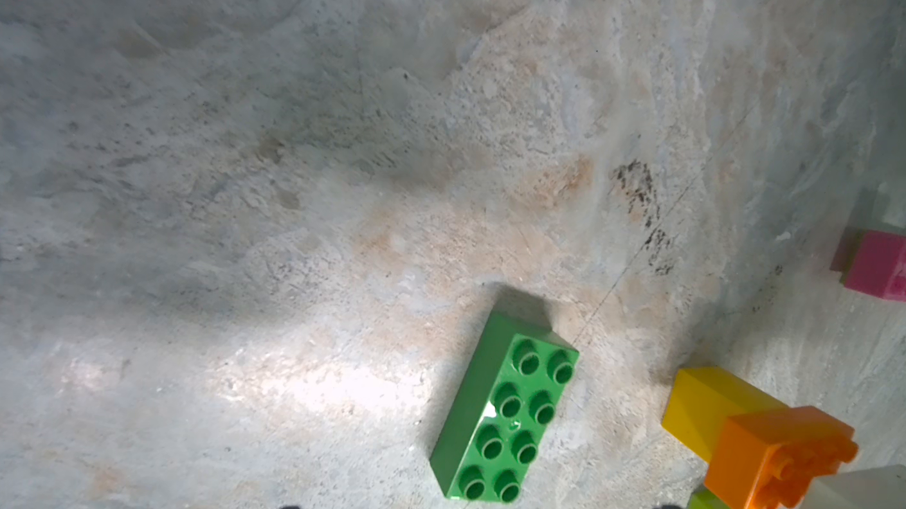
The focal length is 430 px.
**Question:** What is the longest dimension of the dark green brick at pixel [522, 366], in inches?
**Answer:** about 2.5in

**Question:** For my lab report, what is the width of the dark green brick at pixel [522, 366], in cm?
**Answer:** about 3.6cm

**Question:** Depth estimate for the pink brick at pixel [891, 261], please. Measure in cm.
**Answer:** about 22.5cm

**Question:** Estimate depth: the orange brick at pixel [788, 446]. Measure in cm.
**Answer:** about 17.1cm

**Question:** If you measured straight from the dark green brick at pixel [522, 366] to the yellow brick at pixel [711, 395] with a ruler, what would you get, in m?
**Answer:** about 0.110m

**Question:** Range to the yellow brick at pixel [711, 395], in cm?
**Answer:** about 20.5cm

